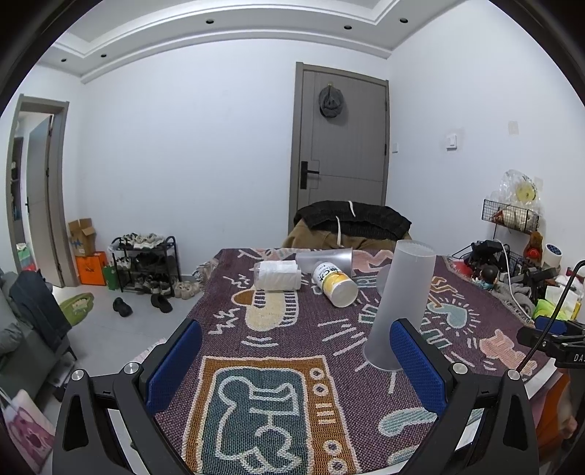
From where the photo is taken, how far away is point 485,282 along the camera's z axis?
0.503 m

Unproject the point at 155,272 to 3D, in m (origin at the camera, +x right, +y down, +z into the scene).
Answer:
(-1.192, 0.163, 1.669)

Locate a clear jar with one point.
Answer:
[278,274]

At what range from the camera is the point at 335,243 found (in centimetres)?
90.3

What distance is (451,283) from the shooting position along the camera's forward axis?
0.564m

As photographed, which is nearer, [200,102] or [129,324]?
[129,324]

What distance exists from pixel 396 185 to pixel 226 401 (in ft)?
6.354

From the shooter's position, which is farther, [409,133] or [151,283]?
[151,283]

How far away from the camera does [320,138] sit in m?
1.703

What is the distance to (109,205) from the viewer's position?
1.610 meters

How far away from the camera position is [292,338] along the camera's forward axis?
360 millimetres

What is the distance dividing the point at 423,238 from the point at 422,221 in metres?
0.122

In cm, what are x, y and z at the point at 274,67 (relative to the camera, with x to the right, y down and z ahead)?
(-17.1, -159.3, 143.6)

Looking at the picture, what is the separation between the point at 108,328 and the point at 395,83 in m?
3.131

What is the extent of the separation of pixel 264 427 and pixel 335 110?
196.4 centimetres

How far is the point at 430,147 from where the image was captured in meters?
1.218

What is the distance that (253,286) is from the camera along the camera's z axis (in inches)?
20.84

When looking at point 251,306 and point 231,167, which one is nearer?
point 251,306

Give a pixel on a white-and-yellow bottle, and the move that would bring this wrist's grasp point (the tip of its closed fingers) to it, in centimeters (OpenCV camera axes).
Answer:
[335,283], offset (8.2, 2.5, 31.5)
